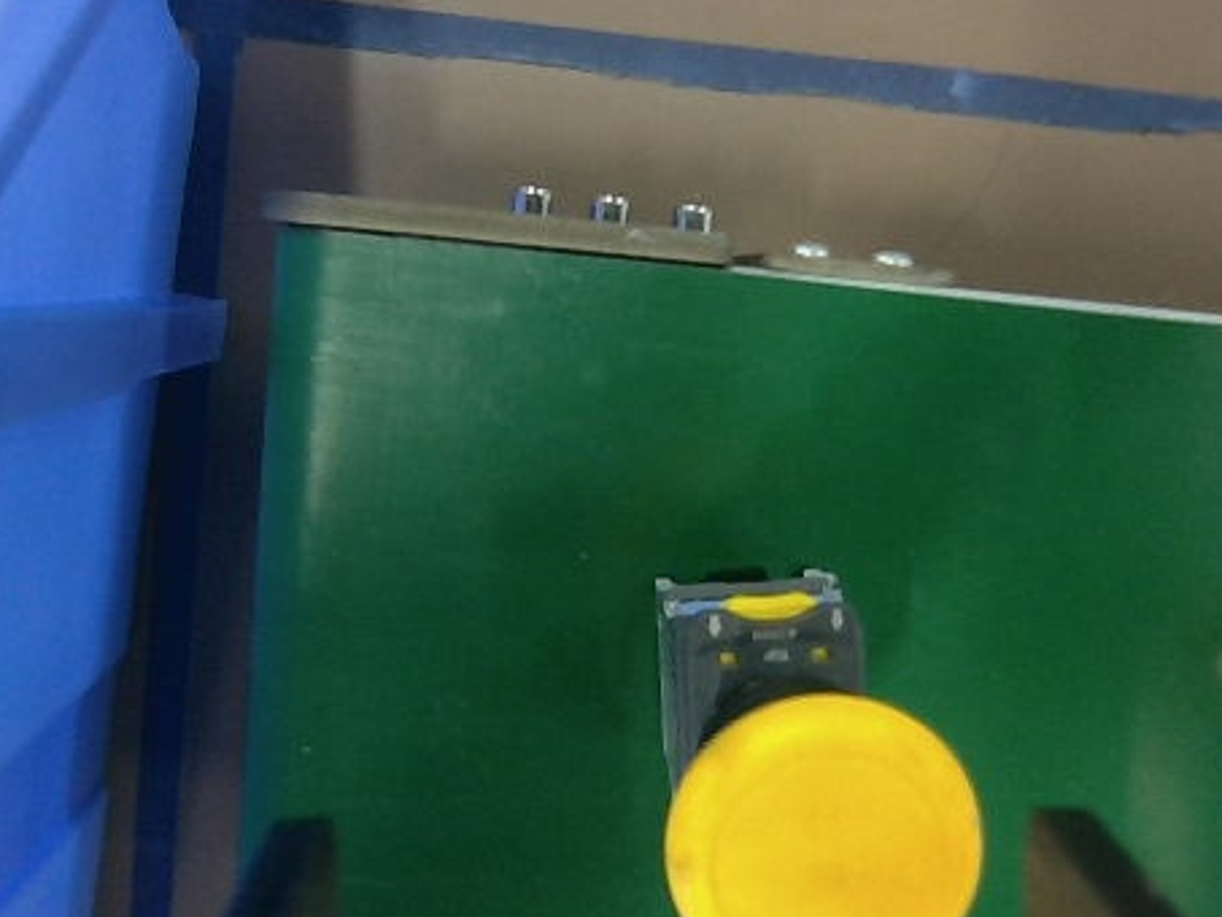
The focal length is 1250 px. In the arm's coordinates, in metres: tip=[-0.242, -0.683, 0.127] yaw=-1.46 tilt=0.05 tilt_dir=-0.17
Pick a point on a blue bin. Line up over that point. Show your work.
Blue bin: at (4, 316)
Where the gripper would land: (672, 854)
Offset right in the picture ≈ -0.094 m
Offset up in the picture ≈ 0.072 m
Picture right, in the arm's axes = (cos(yaw), sin(yaw)) = (cos(-1.46), sin(-1.46)) = (0.111, -0.994)
Picture up, in the arm's axes = (-sin(yaw), cos(yaw)) = (0.994, 0.111)
Move = offset right · picture right + offset up · picture up = -0.094 · (0.111, -0.994) + 0.072 · (0.994, 0.111) = (0.061, 0.101) m
Goal = tip + move = (-0.242, -0.683) + (0.061, 0.101) = (-0.181, -0.582) m
Distance to move = √(0.061² + 0.101²) = 0.118 m
Lined up to begin with (within 0.02 m)? 0.118 ≥ 0.02, so no
